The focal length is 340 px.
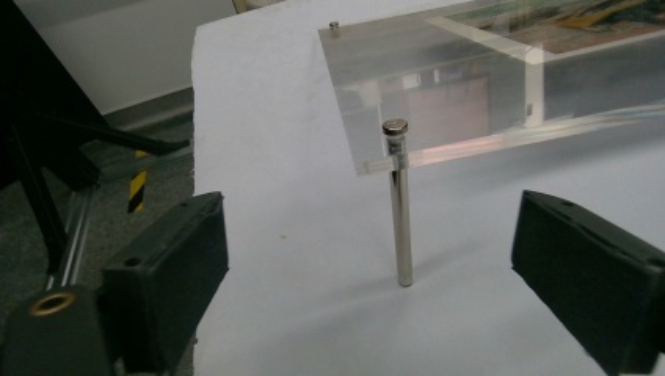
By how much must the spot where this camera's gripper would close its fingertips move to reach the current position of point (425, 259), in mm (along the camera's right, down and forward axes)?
(31, 24, 36)

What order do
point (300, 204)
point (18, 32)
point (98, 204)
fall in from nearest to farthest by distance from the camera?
1. point (300, 204)
2. point (18, 32)
3. point (98, 204)

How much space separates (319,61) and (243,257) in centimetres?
18.0

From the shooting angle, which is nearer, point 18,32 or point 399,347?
point 399,347

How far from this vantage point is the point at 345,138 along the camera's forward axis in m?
0.211

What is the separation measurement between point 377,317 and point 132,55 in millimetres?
1280

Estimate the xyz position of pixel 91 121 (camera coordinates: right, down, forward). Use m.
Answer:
(-0.794, -0.221, 1.113)

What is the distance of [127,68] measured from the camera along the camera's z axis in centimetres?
112.4

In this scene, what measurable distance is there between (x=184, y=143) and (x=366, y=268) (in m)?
1.201

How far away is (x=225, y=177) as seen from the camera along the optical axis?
8.19 inches

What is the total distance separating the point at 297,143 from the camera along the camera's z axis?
0.711ft

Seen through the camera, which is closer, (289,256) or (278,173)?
(289,256)

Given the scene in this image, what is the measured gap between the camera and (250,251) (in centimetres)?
16.9

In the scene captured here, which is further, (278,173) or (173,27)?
(173,27)

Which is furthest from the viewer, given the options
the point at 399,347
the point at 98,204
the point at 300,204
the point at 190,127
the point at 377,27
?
the point at 190,127

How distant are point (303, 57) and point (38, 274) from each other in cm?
108.5

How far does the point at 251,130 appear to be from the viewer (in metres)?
0.235

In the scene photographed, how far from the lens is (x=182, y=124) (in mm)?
1292

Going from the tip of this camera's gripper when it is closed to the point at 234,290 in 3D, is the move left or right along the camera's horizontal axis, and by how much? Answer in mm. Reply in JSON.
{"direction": "left", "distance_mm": 55}

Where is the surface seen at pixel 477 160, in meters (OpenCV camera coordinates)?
(0.077, -0.015, 0.181)

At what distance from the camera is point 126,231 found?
100.9 centimetres

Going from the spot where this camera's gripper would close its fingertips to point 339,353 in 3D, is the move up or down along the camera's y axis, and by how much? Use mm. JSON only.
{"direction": "down", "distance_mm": 56}

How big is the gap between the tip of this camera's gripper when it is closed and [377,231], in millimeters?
53

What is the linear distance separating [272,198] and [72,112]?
44.43 inches

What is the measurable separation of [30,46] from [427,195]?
1143 mm

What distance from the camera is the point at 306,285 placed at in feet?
0.497

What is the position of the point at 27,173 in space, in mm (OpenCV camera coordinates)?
(-774, -39, 856)
